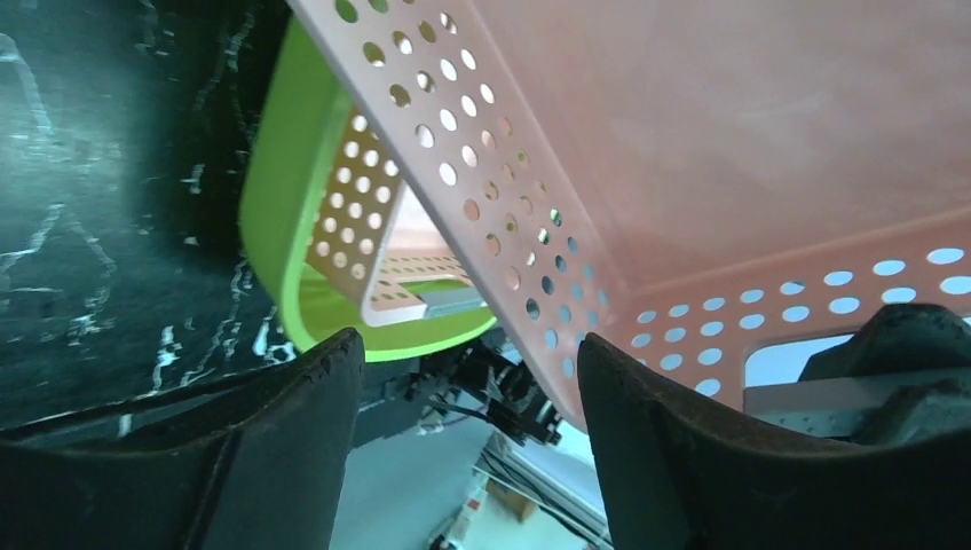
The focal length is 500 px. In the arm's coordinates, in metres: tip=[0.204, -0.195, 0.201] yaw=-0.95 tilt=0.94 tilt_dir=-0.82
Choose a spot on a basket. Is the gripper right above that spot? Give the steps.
Basket: at (325, 251)
Where the gripper would land: (147, 151)
Gap right in the image ≈ 0.047 m
Gap up in the image ≈ -0.072 m
Image right, in the arm's axes = (cos(yaw), sin(yaw)) = (cos(-0.95), sin(-0.95)) = (0.582, -0.813)
Image up, in the arm's axes = (-sin(yaw), cos(yaw)) = (0.813, 0.582)
Move = gap right · image right + gap up · image up = 0.047 · (0.582, -0.813) + (-0.072) · (0.813, 0.582) = (-0.031, -0.080) m
Goal = tip + move = (0.204, -0.195) + (-0.031, -0.080) = (0.173, -0.275) m
Distance to move = √((-0.031)² + (-0.080)²) = 0.086 m
Lined up (within 0.02 m)? 0.086 ≥ 0.02, so no
